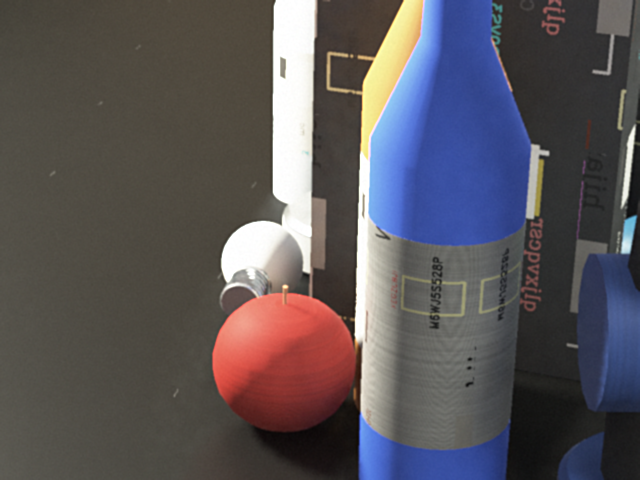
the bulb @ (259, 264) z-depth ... 964 mm
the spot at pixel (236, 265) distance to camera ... 969 mm
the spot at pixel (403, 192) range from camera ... 728 mm
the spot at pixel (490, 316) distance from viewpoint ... 753 mm
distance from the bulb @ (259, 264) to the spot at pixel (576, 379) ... 201 mm
